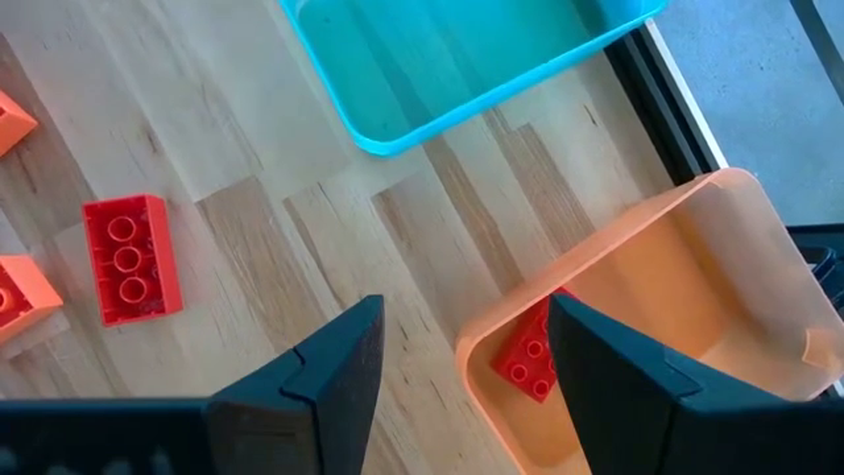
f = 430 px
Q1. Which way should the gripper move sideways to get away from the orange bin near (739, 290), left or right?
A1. left

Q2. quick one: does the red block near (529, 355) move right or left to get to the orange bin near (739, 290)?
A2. right

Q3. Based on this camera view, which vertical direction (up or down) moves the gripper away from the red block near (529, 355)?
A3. up

